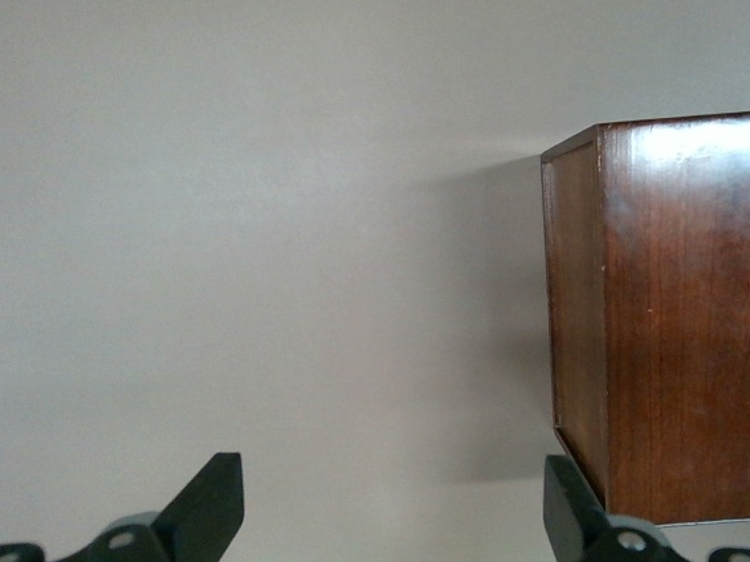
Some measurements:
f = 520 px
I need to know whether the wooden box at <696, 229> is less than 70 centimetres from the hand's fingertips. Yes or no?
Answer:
Yes
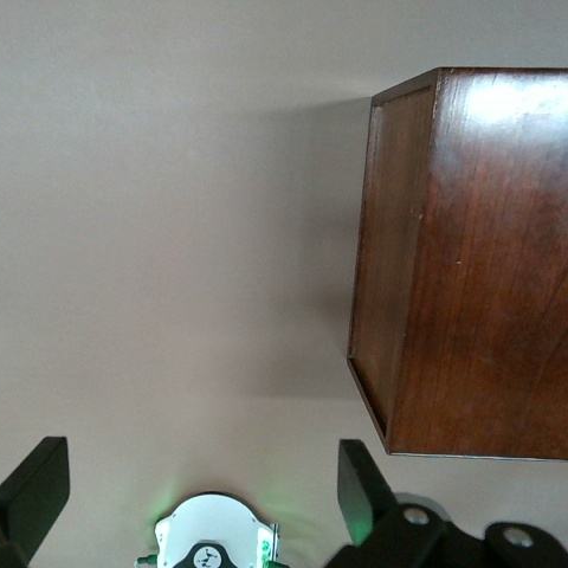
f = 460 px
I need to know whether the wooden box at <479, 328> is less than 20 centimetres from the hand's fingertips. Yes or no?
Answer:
No
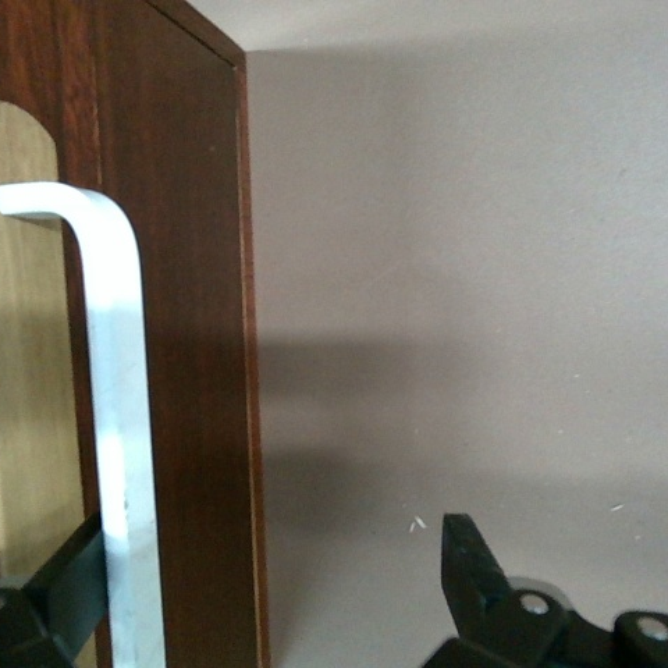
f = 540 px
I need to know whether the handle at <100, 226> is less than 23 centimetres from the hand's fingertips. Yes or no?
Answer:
Yes
